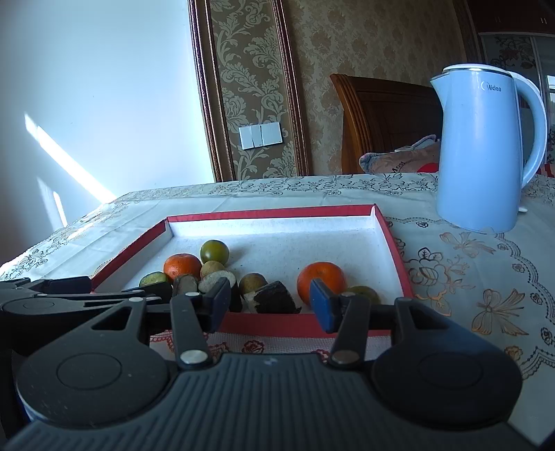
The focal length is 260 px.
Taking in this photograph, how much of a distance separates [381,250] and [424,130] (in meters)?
1.468

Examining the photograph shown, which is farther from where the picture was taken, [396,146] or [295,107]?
[396,146]

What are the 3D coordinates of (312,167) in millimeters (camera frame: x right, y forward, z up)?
(200, 1190, 247)

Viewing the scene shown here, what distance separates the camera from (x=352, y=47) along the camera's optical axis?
111.7 centimetres

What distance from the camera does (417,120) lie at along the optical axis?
4.267 feet

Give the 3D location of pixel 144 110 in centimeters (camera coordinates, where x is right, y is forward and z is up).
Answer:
(-47.8, 84.2, 41.7)

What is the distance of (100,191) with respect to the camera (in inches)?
34.12

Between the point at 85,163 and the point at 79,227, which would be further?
the point at 85,163

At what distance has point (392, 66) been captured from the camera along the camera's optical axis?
126.1 cm

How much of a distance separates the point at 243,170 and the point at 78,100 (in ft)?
2.468

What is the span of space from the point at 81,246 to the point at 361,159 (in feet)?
3.542

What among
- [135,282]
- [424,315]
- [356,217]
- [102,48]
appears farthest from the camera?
[102,48]

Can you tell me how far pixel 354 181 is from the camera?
55.2cm

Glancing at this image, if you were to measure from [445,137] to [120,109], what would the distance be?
101.5 cm

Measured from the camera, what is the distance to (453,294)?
189mm

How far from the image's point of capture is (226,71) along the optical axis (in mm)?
867

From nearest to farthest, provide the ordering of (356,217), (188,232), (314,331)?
(314,331)
(356,217)
(188,232)

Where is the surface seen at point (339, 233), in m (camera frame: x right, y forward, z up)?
(0.091, 0.326, -0.018)

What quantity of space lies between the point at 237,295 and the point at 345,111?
1.124m

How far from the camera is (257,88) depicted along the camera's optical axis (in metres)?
0.938

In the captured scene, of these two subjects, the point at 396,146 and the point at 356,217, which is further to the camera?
the point at 396,146

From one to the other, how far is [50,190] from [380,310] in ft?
3.813

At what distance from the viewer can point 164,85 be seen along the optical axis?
83.6cm
